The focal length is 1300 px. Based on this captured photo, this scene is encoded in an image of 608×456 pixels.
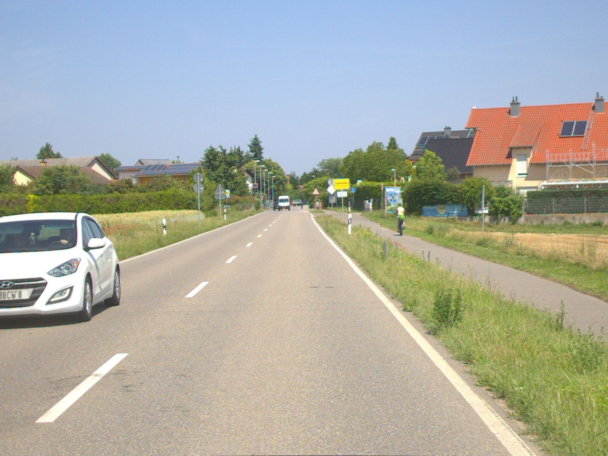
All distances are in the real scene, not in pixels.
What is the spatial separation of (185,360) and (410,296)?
803 cm

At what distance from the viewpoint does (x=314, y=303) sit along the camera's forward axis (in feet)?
63.5

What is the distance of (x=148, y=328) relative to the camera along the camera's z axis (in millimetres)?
15586

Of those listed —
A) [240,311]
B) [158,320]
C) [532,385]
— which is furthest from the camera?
[240,311]

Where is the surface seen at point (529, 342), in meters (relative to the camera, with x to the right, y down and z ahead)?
(2.28, 1.15, 13.15)

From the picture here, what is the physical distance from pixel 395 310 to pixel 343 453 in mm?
10467

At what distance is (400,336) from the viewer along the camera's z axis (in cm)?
1464

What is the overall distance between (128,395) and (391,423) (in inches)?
92.5

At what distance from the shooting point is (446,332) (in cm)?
1475

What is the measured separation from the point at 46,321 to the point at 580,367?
8.53 meters

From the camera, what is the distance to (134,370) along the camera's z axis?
11.7m

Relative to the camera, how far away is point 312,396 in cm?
1019

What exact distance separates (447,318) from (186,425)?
20.5 ft

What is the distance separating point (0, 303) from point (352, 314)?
4.67 metres

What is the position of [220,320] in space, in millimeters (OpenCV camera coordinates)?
(-1072, 1176, 16710)

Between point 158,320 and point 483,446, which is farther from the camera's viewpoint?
point 158,320

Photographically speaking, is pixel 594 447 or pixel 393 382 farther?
pixel 393 382

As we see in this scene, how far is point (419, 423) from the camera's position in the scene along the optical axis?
9026mm

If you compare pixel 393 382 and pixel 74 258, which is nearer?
pixel 393 382

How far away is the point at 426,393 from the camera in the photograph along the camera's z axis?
33.8ft

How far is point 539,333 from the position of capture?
1467 centimetres

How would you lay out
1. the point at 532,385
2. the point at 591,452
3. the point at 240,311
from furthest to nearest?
1. the point at 240,311
2. the point at 532,385
3. the point at 591,452

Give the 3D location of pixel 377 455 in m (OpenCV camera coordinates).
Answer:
(0.44, 1.35, 7.82)
